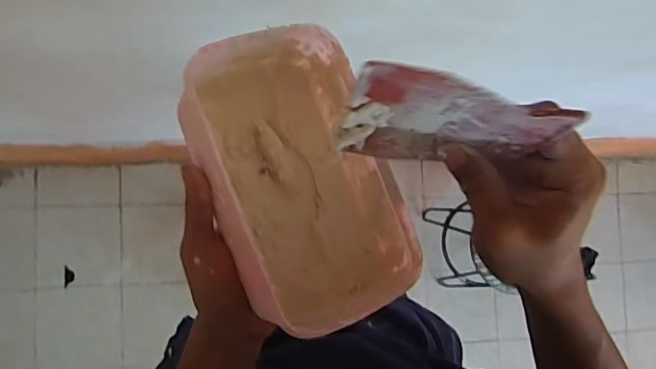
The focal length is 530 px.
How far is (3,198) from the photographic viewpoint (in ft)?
6.178

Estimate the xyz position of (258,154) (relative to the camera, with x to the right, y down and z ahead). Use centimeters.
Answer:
(-5.0, -2.2, 38.5)

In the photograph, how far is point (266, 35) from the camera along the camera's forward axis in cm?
33.2

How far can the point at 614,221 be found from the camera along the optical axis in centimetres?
250.8

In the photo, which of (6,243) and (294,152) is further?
(6,243)

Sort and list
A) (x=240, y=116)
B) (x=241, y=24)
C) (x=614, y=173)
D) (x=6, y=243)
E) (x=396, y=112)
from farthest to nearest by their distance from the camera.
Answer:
(x=614, y=173)
(x=6, y=243)
(x=241, y=24)
(x=240, y=116)
(x=396, y=112)

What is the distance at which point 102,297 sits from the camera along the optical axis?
2001mm

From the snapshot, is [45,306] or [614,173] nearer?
[45,306]

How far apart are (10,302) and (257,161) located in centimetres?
192.7

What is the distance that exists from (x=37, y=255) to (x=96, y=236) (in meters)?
0.211

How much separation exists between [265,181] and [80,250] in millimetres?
1818

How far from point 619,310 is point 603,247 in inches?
12.30

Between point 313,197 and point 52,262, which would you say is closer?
point 313,197

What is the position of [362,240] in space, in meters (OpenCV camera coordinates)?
(0.025, 0.041, 0.387)

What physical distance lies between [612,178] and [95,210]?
7.301ft

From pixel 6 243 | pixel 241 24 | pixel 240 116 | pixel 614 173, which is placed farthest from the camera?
pixel 614 173

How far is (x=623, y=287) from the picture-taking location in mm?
2527

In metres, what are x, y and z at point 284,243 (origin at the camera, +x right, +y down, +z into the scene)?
(-0.031, 0.043, 0.380)

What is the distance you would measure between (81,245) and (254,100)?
1826 millimetres

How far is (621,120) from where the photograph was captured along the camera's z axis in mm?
1732

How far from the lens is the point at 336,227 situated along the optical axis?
387mm

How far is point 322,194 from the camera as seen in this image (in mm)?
387

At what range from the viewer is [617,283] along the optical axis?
2.541 m
